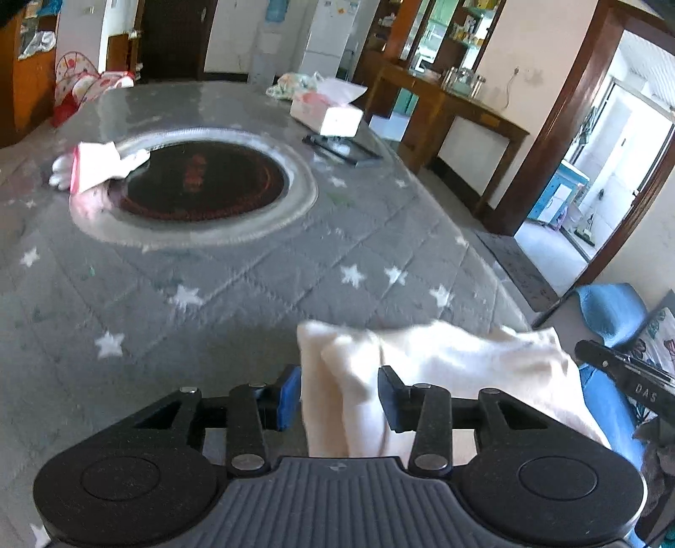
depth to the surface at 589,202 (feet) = 9
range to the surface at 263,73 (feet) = 10
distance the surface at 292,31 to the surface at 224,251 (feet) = 14
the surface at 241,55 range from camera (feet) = 10
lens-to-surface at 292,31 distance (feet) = 9
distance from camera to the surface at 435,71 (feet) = 8
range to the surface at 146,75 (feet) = 9
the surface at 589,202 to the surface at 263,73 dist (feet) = 14
